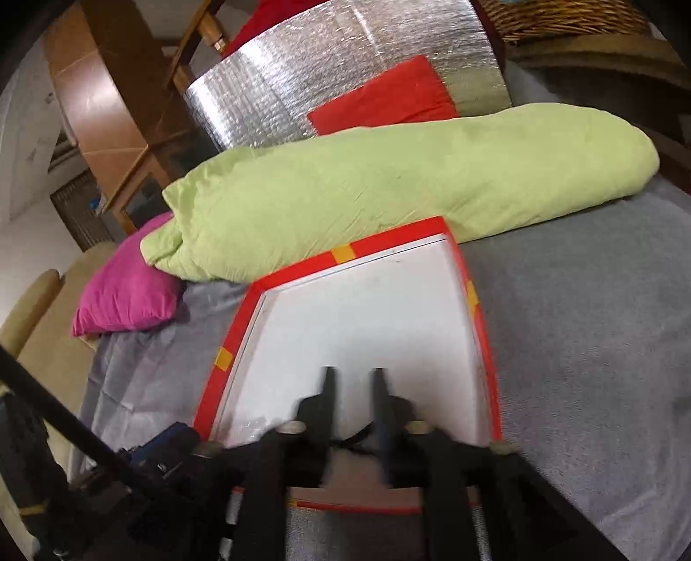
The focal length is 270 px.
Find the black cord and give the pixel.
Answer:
[352, 440]

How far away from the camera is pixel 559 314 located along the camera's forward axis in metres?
0.165

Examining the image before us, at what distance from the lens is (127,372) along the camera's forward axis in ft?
1.507

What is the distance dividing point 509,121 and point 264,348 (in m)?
0.420

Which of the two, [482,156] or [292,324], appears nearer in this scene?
[482,156]

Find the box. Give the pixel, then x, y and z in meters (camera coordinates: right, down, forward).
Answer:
(392, 243), at (0.053, -0.043, 0.308)

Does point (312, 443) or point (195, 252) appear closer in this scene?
point (312, 443)

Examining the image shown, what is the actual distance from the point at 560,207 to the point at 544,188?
0.030m

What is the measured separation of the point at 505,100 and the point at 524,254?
715 millimetres

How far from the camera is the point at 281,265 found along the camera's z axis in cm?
36.1

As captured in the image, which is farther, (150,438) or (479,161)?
(150,438)

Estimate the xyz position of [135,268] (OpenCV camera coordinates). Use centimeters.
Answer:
(-46.7, -3.9, 47.9)

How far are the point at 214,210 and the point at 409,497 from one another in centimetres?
40.5

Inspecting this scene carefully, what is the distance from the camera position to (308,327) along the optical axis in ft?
0.938

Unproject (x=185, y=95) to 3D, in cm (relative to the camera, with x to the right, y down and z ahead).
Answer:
(-60.4, -71.7, 72.6)

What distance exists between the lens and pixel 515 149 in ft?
0.744

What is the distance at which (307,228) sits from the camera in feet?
1.070

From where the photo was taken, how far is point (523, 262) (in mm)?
222

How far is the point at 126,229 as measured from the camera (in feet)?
2.876
